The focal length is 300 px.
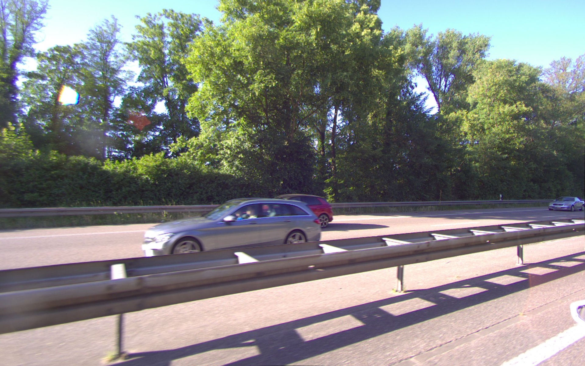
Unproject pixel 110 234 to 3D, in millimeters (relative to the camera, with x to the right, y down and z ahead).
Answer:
(-6387, 1629, 10397)

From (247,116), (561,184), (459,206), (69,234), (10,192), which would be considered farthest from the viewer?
(561,184)

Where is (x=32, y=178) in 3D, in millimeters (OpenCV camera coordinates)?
(-12340, -296, 14105)

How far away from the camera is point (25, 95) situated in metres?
34.1

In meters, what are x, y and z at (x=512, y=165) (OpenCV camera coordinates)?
(25.40, -2.16, 34.93)

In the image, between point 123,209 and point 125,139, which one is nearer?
point 123,209

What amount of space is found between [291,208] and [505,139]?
118ft

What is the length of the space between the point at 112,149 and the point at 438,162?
104ft

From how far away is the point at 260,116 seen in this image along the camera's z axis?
62.4ft

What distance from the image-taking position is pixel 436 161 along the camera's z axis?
26.3m

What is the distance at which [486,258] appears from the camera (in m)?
7.36

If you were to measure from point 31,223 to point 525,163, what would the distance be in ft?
141

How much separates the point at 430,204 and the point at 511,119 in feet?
66.0

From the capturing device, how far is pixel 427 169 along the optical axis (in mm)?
27687

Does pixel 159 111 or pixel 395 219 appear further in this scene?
pixel 159 111

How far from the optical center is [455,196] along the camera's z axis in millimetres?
29304

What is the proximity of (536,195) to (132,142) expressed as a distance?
49259 millimetres

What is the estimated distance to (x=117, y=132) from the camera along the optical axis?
3360 centimetres

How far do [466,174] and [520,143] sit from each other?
830cm

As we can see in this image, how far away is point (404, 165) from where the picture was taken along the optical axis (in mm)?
27031

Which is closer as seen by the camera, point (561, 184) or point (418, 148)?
point (418, 148)

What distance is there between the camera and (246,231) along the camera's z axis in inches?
296

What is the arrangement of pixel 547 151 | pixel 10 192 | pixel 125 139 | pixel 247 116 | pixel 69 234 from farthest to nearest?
1. pixel 547 151
2. pixel 125 139
3. pixel 247 116
4. pixel 10 192
5. pixel 69 234
